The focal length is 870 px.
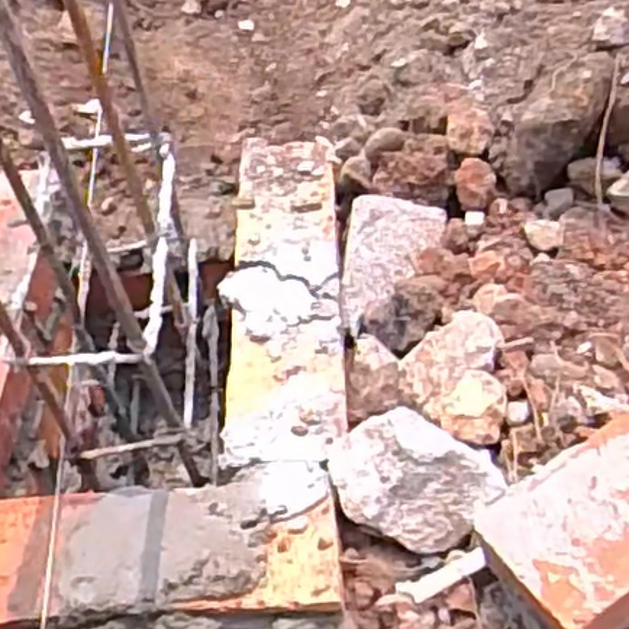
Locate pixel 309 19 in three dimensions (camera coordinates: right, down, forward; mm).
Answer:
(-6, -344, 1009)

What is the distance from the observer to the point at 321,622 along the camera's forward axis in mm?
487

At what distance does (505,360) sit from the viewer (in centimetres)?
56.1

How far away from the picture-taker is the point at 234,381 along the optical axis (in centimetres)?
58.4

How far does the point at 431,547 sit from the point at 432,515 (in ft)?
0.063

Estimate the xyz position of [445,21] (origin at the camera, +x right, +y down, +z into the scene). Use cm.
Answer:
(12.4, -27.7, 81.5)

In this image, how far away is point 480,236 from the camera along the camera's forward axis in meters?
0.666

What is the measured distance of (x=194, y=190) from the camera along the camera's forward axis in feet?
2.594

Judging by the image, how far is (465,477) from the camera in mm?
497

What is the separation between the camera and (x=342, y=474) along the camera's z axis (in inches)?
20.19

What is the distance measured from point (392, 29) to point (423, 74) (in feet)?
0.359

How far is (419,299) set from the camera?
0.615 meters

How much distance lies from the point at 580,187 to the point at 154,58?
1.903 ft

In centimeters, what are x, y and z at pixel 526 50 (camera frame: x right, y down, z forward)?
(17.3, -21.5, 70.5)

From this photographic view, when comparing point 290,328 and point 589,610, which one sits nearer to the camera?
point 589,610

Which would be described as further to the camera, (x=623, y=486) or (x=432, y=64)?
(x=432, y=64)

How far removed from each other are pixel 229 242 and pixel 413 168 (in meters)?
0.168

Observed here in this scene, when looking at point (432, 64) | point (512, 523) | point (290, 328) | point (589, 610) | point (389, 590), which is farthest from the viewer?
point (432, 64)

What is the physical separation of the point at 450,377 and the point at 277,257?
165mm

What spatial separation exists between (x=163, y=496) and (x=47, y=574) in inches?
3.06

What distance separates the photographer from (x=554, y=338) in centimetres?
56.8

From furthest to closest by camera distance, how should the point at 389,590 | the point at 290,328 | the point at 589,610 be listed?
the point at 290,328
the point at 389,590
the point at 589,610
